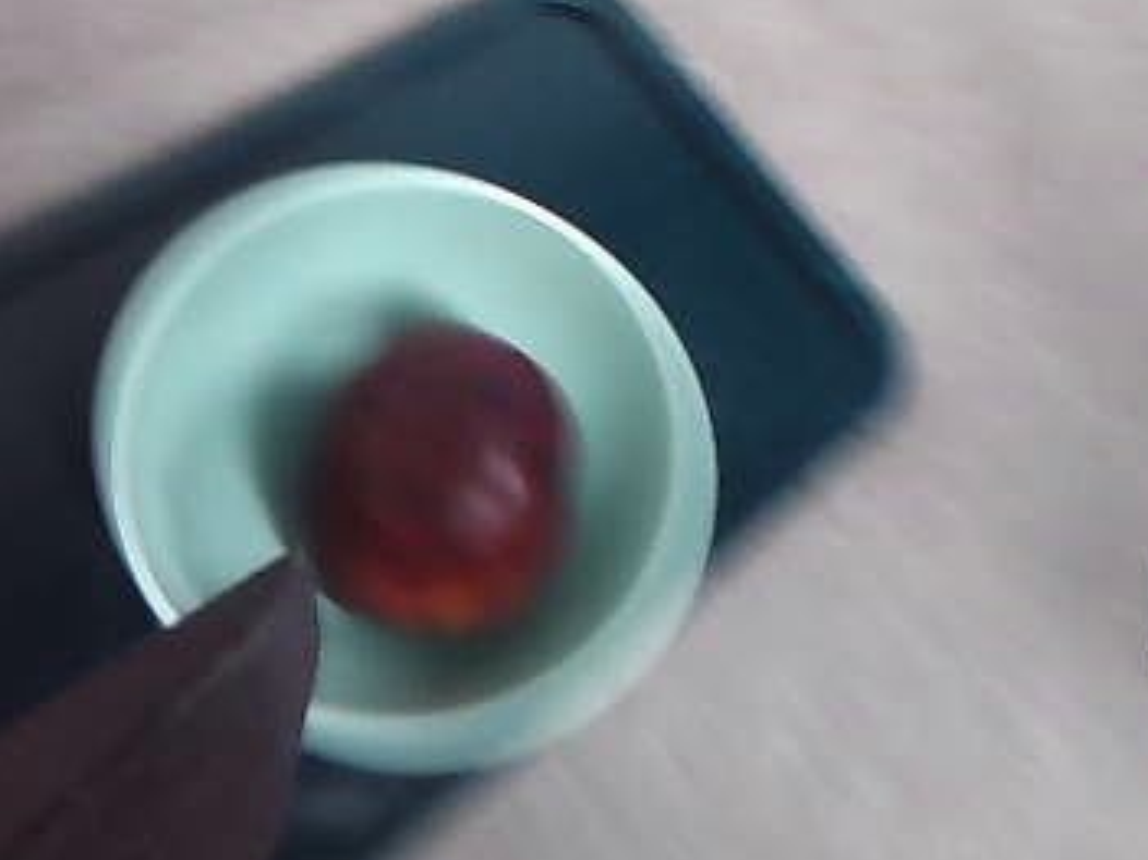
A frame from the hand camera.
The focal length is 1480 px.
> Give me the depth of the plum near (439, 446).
Approximately 314 millimetres
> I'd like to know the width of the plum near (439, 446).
Approximately 54 millimetres
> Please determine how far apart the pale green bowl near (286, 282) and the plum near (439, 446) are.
Approximately 59 millimetres
